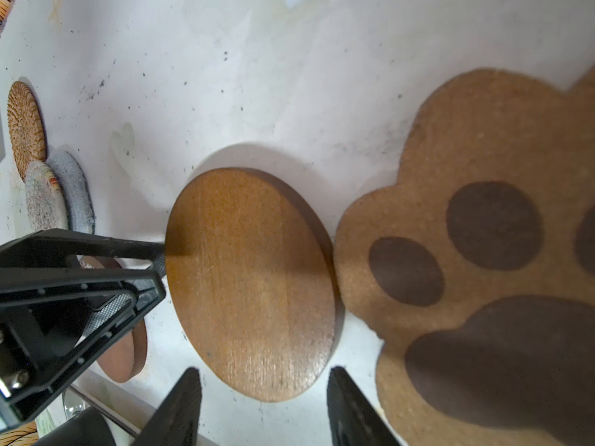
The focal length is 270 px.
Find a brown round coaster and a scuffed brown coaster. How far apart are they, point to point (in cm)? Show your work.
Brown round coaster: at (248, 245), depth ~ 12.4 cm
Scuffed brown coaster: at (497, 260), depth ~ 7.6 cm
Difference across the image ~ 7.2 cm
Depth difference = 12.4 - 7.6 = 4.8 cm
Distance = sqrt(difference across the image**2 + depth difference**2) = sqrt(7.2**2 + 4.8**2) = 8.7 cm
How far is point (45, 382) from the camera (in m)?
0.120
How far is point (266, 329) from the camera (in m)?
0.126
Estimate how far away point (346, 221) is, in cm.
9.9
